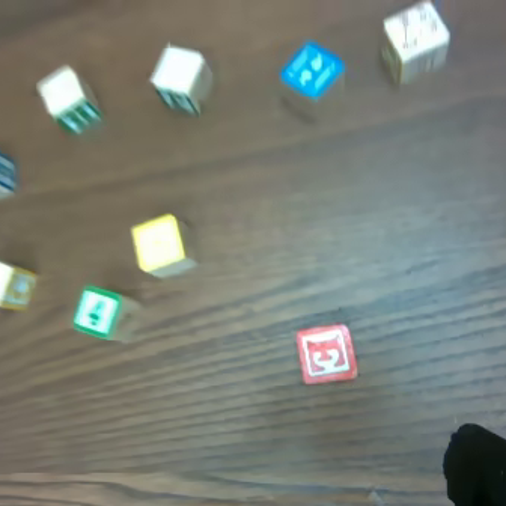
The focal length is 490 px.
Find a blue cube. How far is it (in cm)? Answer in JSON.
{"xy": [310, 68], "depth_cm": 31.0}
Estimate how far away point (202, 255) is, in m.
0.340
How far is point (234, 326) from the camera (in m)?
0.324
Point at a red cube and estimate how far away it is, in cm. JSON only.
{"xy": [327, 354], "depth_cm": 27.4}
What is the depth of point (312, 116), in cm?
33.6
